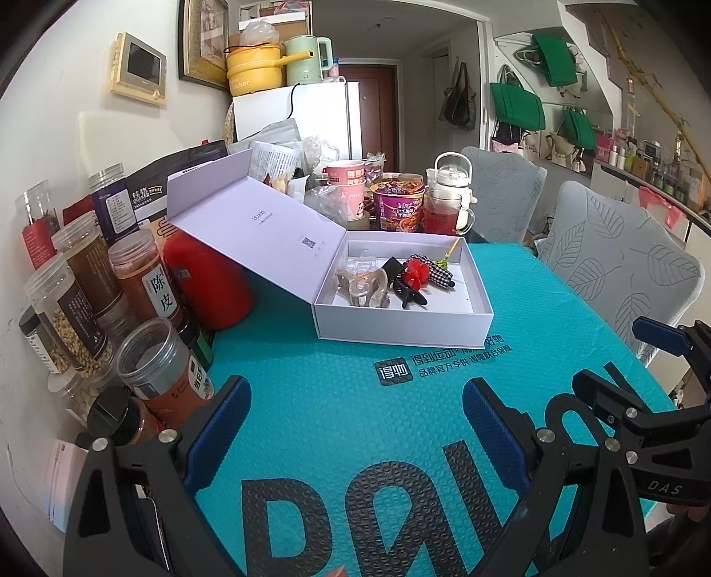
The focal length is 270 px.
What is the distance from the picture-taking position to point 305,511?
18.4 cm

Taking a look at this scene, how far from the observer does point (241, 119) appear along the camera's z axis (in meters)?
0.84

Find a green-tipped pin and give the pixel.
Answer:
[449, 250]

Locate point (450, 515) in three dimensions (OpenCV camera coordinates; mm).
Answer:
(84, 187, 171)

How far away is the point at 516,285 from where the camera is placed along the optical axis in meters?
0.43

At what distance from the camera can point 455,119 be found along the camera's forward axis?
1782 millimetres

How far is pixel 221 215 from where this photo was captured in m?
0.34

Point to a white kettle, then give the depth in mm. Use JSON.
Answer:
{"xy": [451, 182], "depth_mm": 577}

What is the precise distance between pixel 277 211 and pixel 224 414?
388 mm

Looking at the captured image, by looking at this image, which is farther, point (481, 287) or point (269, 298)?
point (269, 298)

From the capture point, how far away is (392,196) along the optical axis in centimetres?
57.4

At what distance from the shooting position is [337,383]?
302 millimetres

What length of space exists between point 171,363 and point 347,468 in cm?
19.0

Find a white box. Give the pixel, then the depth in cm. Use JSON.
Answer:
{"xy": [400, 326], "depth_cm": 32.6}

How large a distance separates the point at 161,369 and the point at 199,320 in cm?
18.9

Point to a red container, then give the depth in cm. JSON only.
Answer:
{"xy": [208, 284], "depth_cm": 33.8}

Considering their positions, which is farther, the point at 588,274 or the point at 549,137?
the point at 549,137

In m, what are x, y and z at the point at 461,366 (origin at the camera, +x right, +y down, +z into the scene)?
(0.130, 0.081, 0.309)

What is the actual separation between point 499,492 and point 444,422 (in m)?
0.10

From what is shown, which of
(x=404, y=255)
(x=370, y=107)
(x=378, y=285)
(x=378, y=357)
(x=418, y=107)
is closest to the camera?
(x=378, y=357)

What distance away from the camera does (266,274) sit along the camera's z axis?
0.32m
